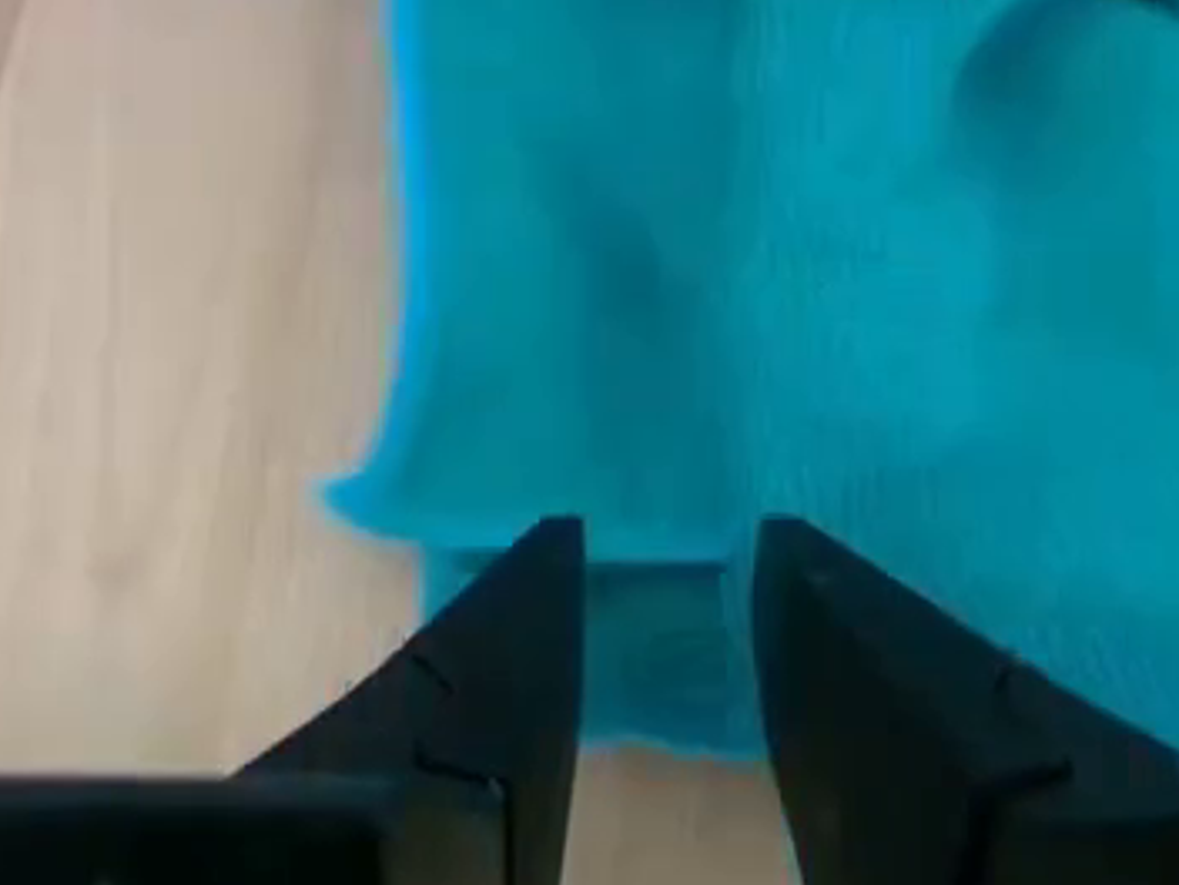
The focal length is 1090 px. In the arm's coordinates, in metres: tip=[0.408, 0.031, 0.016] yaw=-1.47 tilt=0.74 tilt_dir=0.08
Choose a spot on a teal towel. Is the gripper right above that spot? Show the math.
Teal towel: pixel (936, 253)
Where the gripper would land: (665, 594)
Error right in the image ≈ 0.034 m
Error up in the image ≈ 0.040 m
Image right, in the arm's axes = (cos(yaw), sin(yaw)) = (cos(-1.47), sin(-1.47)) = (0.101, -0.995)
Image up, in the arm's axes = (-sin(yaw), cos(yaw)) = (0.995, 0.101)
Move = error right * image right + error up * image up = 0.034 * (0.101, -0.995) + 0.040 * (0.995, 0.101) = (0.043, -0.030) m
Target = tip + move = (0.408, 0.031) + (0.043, -0.030) = (0.451, 0.001) m
Distance to move = sqrt(0.043^2 + (-0.030)^2) = 0.052 m
Lined up (within 0.02 m)? 0.052 >= 0.02, so no
